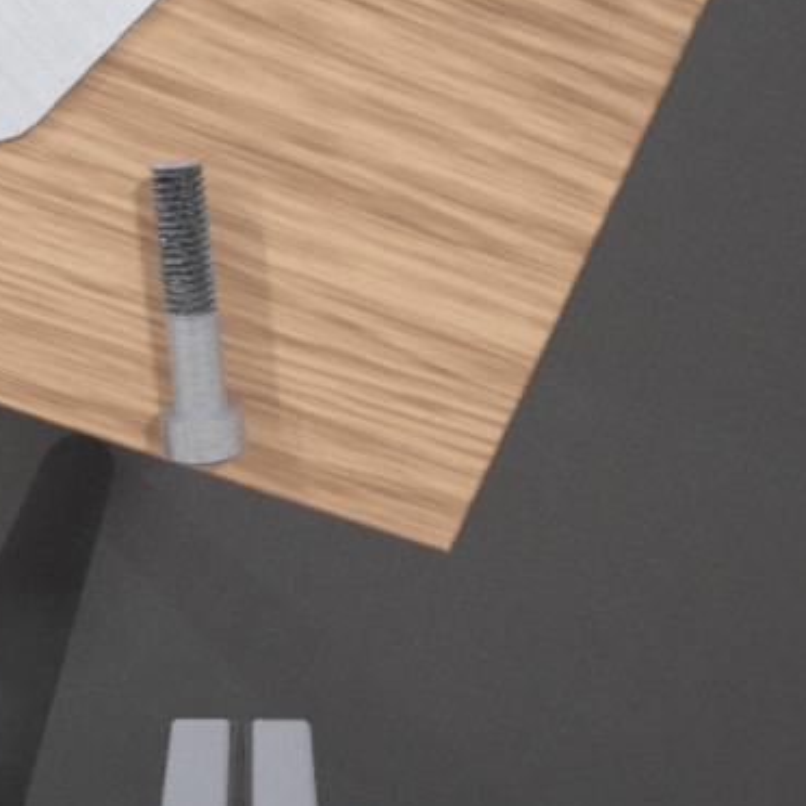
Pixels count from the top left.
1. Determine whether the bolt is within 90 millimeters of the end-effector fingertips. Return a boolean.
false
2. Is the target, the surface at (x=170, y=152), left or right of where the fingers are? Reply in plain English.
For the surface at (x=170, y=152), it's left.
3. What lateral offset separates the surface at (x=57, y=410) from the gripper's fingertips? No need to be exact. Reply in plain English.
Should be 58 millimeters to the left.
